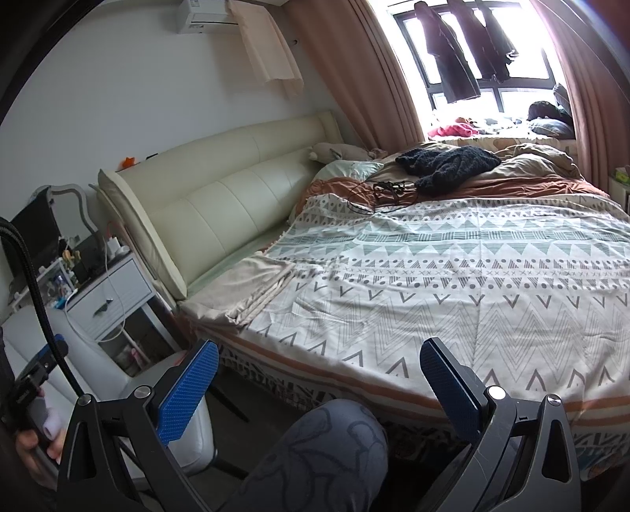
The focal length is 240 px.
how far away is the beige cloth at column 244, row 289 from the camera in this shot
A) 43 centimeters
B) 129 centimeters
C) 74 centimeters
C

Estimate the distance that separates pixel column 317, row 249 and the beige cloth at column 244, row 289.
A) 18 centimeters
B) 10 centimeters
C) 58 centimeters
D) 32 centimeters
D

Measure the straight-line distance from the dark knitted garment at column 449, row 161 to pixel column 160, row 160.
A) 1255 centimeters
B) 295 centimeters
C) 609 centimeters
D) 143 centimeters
D

